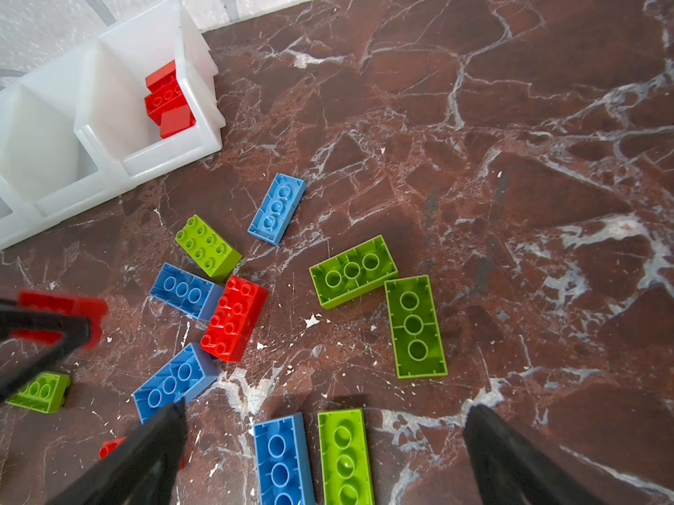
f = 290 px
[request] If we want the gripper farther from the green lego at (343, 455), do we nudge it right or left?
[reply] Left.
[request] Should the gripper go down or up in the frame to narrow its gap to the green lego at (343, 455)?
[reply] Down.
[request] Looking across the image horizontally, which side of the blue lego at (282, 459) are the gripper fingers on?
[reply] Right.
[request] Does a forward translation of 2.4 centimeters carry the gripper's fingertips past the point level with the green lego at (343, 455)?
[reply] No.
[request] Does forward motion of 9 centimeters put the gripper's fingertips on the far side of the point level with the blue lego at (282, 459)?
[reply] Yes.
